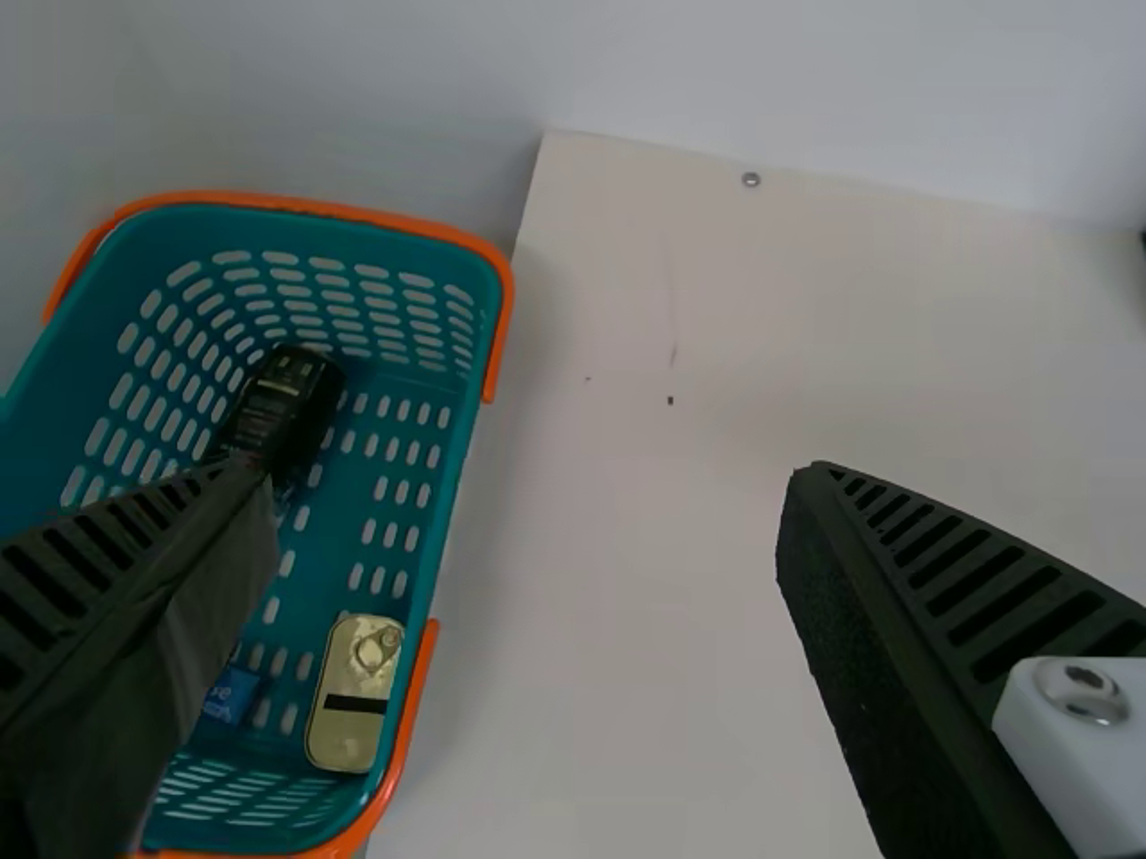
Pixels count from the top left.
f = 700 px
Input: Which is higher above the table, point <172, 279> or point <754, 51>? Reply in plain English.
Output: Point <754, 51> is higher.
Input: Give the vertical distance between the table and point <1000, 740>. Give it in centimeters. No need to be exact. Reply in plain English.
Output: It's 36 cm up.
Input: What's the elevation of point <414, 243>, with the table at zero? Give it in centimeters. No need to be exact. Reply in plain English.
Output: Its height is 3 cm.
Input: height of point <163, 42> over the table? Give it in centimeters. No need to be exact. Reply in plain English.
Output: Its height is 3 cm.
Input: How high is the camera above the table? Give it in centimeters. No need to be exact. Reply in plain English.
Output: The camera is at 43 cm.
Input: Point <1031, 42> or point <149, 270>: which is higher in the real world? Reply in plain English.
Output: It's point <1031, 42>.
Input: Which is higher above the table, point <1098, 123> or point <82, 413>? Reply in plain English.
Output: Point <1098, 123> is higher.
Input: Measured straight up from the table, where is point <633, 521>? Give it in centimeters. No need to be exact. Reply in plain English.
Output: It's 0 cm up.
